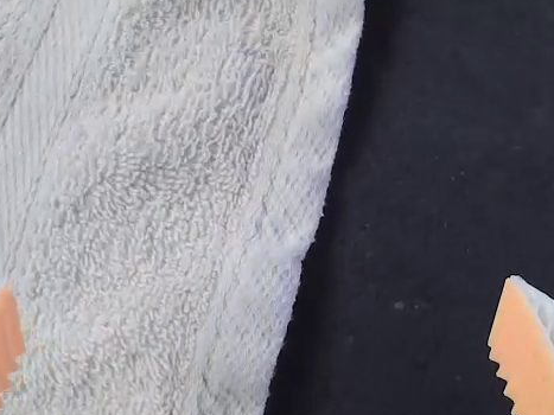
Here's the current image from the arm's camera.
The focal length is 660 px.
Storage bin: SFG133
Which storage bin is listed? The storage bin listed is SFG133.
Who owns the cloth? The photo can't tell me who owns it.
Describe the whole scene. A pale, looped-texture cloth with a hemmed edge covers the left side of the view, lying beside a dark, nearly black surface with a few tiny specks. Orange, ridged gripper tips show at the left and right edges, with a bit of something whitish next to the right one.
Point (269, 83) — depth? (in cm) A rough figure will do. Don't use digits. Sixteen centimetres
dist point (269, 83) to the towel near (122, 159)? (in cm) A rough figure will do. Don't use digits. Four centimetres
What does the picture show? It shows a close-up of a pale terry cloth next to a dark surface, with orange gripper tips at the sides.
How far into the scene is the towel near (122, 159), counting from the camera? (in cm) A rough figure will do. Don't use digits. Fifteen centimetres
